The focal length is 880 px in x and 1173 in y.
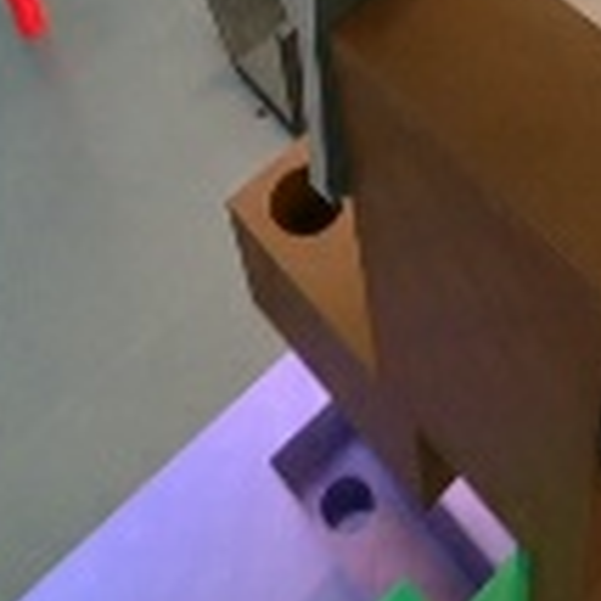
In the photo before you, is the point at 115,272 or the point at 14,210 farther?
the point at 14,210

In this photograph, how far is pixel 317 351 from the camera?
0.782 ft

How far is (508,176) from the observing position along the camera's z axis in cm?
13.3

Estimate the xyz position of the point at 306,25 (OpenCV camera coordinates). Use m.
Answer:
(0.002, -0.034, 0.156)

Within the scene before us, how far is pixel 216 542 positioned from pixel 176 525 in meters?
0.01

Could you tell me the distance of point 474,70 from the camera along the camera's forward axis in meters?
0.15

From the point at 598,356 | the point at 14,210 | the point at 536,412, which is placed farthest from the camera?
the point at 14,210

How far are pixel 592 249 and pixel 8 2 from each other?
18.30 inches

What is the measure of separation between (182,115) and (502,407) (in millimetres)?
345

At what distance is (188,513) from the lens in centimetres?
29.0

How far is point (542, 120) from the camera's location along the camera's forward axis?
138 mm

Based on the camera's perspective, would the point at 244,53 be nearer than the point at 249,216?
No

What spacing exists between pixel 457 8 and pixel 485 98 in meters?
0.02

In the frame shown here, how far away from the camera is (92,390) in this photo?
39.6 cm

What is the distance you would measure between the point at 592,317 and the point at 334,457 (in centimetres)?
19.7

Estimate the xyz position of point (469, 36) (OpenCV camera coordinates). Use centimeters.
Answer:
(2.8, -3.3, 15.0)

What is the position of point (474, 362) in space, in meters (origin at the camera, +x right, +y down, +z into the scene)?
(0.032, 0.008, 0.160)

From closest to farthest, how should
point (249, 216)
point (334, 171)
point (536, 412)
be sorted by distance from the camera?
point (536, 412) → point (334, 171) → point (249, 216)

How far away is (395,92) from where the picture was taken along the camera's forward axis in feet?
0.48

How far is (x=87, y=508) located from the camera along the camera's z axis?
0.37m

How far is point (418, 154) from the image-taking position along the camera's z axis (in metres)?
0.15

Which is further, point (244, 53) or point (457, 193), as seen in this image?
point (244, 53)

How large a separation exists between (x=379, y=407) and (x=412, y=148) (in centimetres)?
7.9
